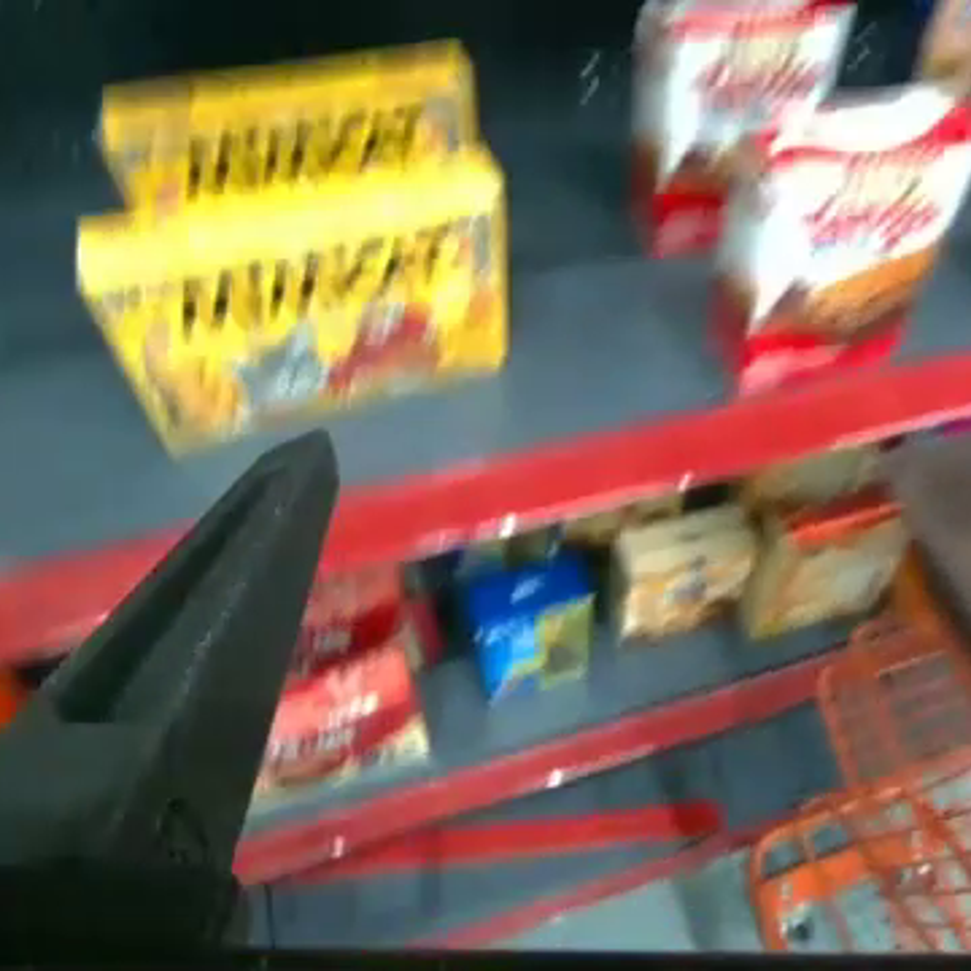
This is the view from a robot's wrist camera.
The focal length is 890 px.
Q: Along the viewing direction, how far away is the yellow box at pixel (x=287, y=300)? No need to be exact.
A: 391 millimeters
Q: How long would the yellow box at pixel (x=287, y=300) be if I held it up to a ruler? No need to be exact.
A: 175 millimeters
